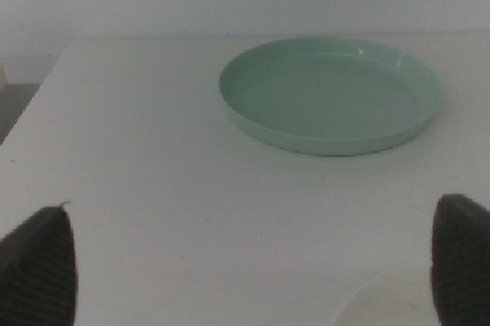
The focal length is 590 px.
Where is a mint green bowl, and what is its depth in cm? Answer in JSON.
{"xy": [333, 97], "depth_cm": 51.1}
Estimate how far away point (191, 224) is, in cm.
37.5
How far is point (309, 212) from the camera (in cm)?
38.0
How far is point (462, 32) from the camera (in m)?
0.622
